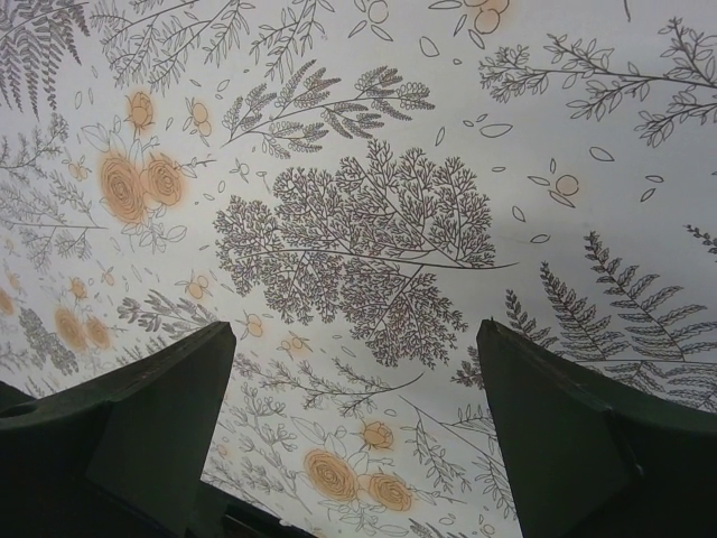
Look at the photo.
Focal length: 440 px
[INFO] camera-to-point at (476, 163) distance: 0.17 meters
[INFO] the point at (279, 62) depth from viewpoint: 0.19 meters
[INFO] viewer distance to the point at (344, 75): 0.18 meters
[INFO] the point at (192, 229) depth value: 0.25 meters
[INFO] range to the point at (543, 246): 0.16 meters
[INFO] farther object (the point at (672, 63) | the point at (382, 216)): the point at (382, 216)
